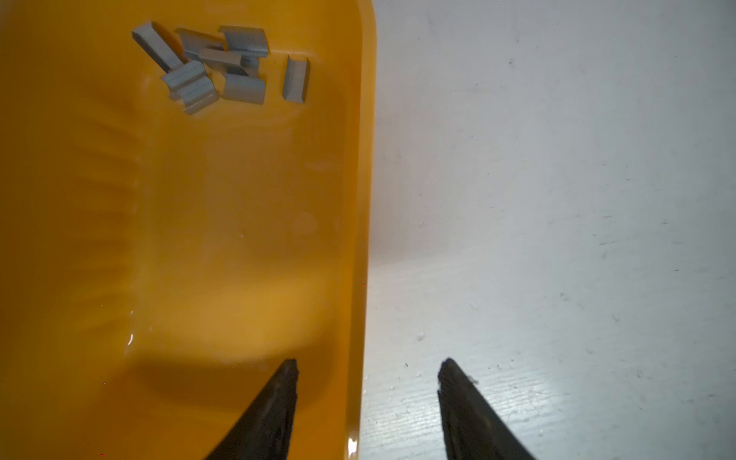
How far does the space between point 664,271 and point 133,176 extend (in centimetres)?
33.3

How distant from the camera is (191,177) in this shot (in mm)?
171

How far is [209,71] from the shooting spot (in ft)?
0.554

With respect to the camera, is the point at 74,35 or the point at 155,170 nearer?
the point at 74,35

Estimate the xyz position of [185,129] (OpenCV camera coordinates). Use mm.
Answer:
(-120, -59, 172)

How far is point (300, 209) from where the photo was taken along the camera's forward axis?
0.166m

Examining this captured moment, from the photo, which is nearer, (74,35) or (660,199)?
(74,35)

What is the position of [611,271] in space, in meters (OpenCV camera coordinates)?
(0.150, 0.027, 0.158)

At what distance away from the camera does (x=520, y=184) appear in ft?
0.531

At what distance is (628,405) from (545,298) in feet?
0.250

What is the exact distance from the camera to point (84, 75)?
0.137 meters

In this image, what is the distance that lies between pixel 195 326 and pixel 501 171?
0.217 meters

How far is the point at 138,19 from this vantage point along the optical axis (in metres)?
0.143

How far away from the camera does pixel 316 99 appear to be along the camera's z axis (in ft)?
0.547

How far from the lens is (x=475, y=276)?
16.2 cm

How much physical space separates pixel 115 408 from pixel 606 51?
0.355m

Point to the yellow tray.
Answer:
[363, 239]
